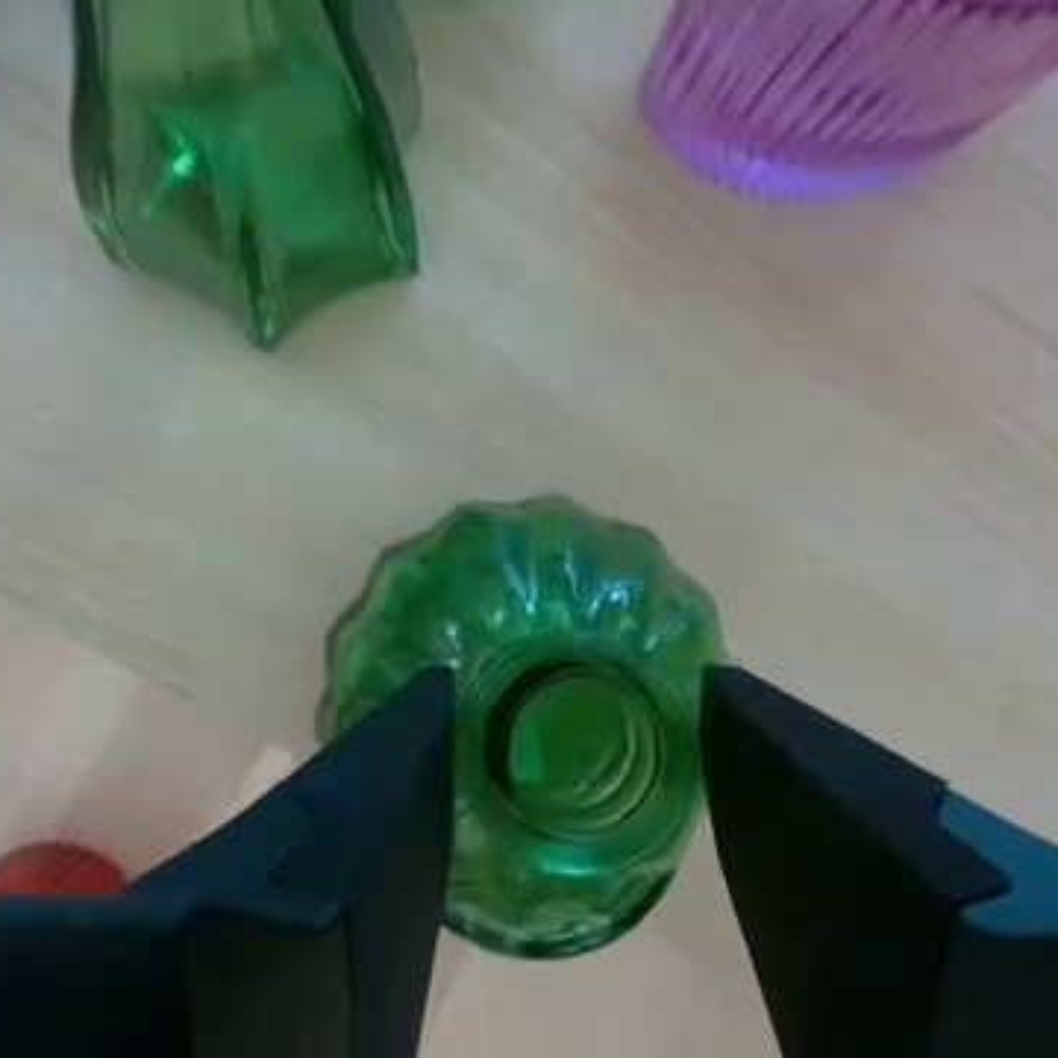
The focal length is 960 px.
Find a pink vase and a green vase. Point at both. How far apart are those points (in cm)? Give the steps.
Pink vase: at (809, 92), depth ≈ 15.5 cm
Green vase: at (239, 180), depth ≈ 15.2 cm
Gap in the image plane ≈ 9.4 cm
Depth gap = 15.5 - 15.2 = 0.3 cm
Distance = √(gap in the image plane² + depth gap²) = √(9.4² + 0.3²) = 9.4 cm
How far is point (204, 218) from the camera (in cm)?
15.6
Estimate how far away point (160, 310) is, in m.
0.180
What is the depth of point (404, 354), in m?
0.184
